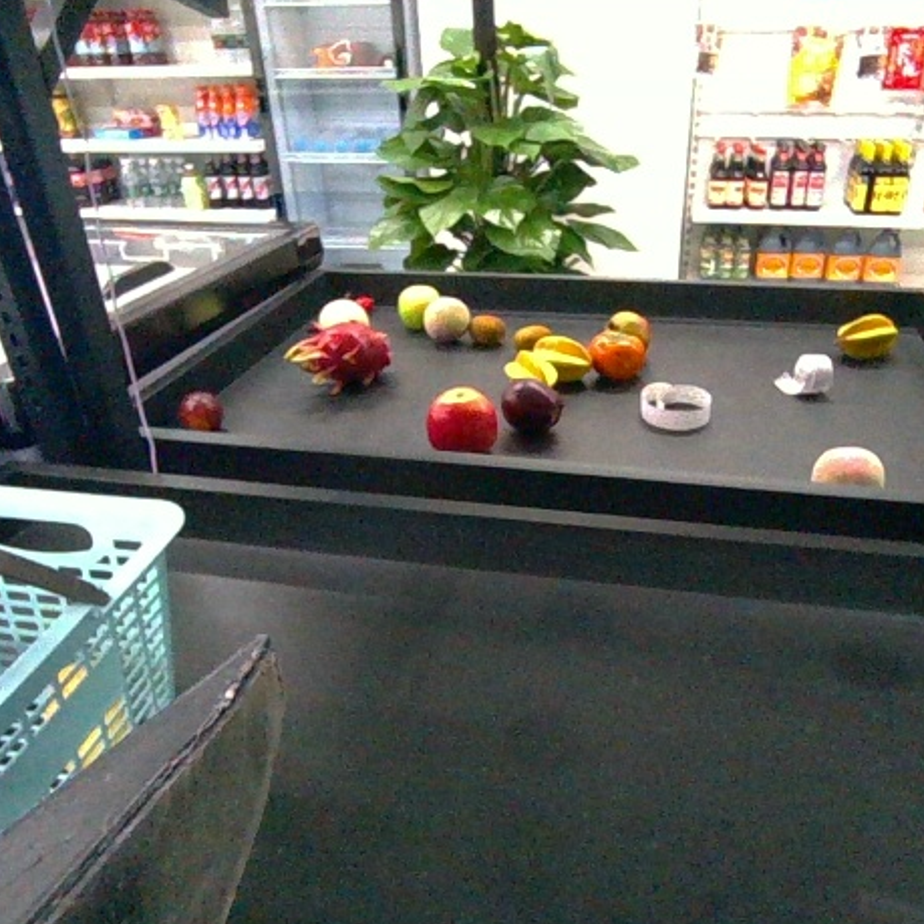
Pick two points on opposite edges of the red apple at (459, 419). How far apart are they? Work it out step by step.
Physical span ≈ 8.7 cm
Edge pixels: (427, 419), (496, 419)
Span in the image = 496 - 427 = 69 px
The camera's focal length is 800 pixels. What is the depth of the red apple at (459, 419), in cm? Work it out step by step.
Depth = focal length * physical span / span in the image = 800 * 8.7 / 69 = 100.9 cm
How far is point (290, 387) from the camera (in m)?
1.216
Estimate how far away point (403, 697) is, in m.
0.688
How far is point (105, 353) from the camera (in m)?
0.928
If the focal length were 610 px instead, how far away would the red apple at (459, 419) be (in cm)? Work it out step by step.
Depth = focal length * physical span / span in the image = 610 * 8.7 / 69 = 76.9 cm
